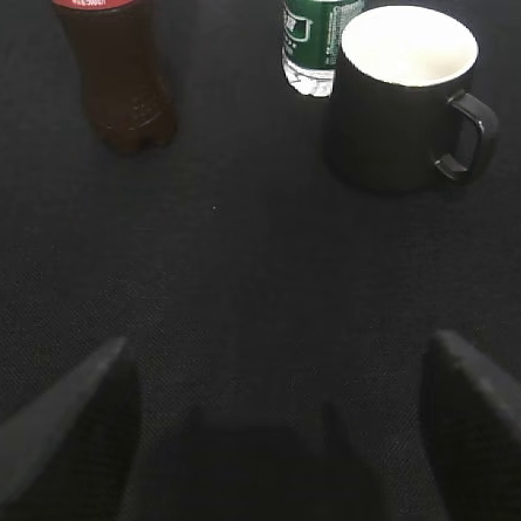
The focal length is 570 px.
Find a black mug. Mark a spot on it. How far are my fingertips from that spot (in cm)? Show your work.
Where the fingertips would meet: at (282, 380), depth ≈ 12.1 cm
Black mug: at (403, 98), depth ≈ 33.7 cm
Ahead = object depth - fingertip depth = 33.7 - 12.1 = 21.6 cm
Right of the fingertips ≈ 6.8 cm
Down from the fingertips ≈ -11.9 cm
Distance = √(ahead² + right² + down²) = √(21.6² + 6.8² + (-11.9)²) = 25.6 cm
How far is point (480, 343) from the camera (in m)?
0.321
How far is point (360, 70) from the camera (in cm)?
33.8
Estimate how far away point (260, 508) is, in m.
0.270
